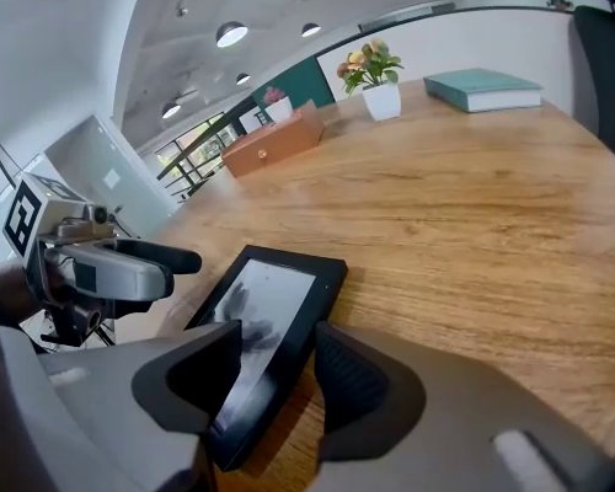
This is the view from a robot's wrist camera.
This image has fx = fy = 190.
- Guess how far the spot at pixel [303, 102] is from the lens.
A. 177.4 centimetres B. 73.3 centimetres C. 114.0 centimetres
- B
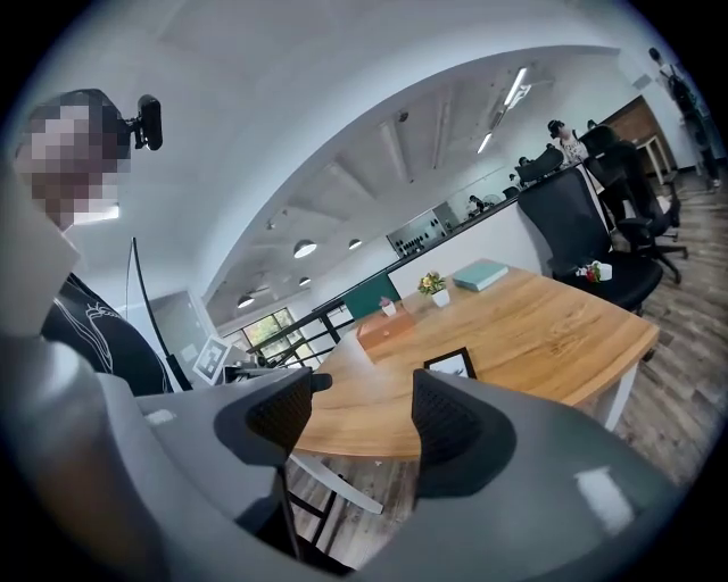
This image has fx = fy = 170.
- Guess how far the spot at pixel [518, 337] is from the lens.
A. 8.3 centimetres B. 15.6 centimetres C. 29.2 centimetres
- C
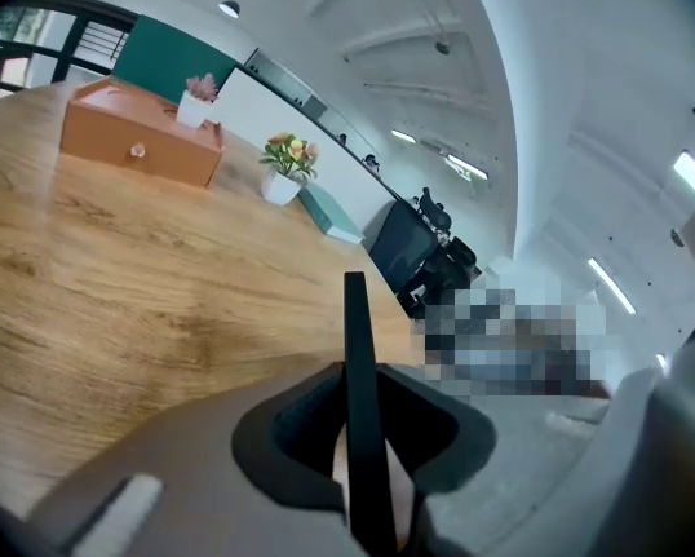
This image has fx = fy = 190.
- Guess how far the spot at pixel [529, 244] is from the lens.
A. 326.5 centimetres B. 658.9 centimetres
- A
